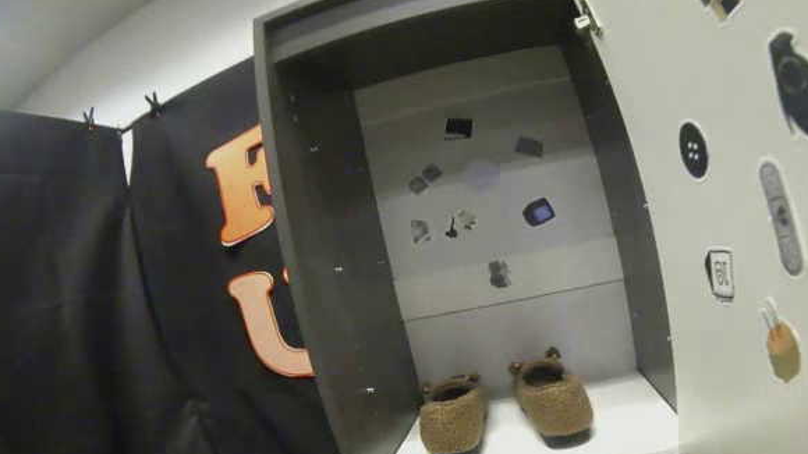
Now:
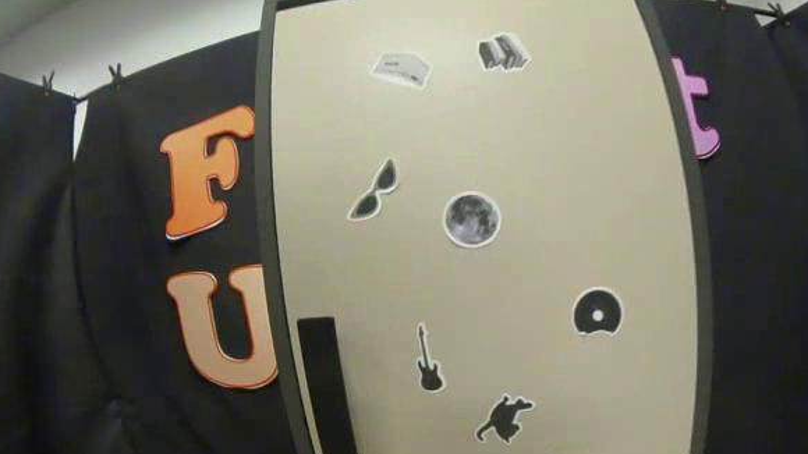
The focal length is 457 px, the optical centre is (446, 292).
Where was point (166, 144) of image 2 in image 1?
[210, 159]
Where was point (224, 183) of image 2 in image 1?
[268, 188]
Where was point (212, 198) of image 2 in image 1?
[259, 203]
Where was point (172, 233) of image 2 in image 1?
[226, 240]
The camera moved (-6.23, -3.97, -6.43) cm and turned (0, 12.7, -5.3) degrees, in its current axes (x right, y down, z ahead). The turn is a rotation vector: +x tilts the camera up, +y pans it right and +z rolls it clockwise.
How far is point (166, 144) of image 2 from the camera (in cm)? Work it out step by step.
Match in image 1: (210, 159)
Lens distortion: too large to triangulate
Estimated depth: about 83.2 cm
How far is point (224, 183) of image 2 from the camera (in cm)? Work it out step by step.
Match in image 1: (268, 188)
Lens distortion: too large to triangulate
Estimated depth: about 83.8 cm
